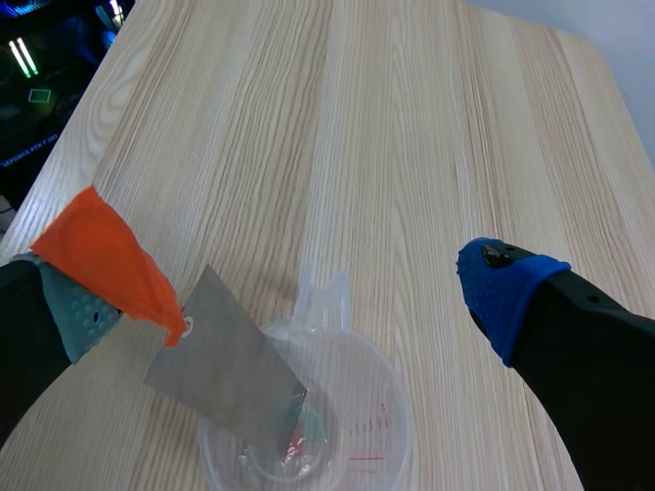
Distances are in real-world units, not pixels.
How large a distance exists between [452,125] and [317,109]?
144 mm

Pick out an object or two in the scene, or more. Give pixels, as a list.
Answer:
- liquid (225, 368)

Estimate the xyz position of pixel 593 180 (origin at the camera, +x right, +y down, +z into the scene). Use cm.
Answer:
(27.8, -6.7, 42.5)

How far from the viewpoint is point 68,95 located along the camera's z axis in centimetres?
92.1

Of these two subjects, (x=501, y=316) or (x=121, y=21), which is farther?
(x=121, y=21)

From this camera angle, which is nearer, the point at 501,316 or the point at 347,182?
the point at 501,316

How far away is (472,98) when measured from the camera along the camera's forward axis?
17.66 inches

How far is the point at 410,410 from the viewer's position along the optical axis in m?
0.273

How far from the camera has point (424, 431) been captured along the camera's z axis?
0.268 meters

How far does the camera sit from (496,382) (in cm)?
29.6

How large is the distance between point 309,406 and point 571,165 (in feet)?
1.228

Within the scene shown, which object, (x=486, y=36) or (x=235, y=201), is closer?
(x=235, y=201)

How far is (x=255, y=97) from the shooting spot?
380 mm

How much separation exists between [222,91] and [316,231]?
16.9 centimetres

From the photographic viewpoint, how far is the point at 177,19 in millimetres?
409

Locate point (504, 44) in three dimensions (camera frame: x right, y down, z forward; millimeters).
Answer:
(222, -259, 516)

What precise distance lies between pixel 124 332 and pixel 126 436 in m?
0.063

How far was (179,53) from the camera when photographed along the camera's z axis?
38.7cm
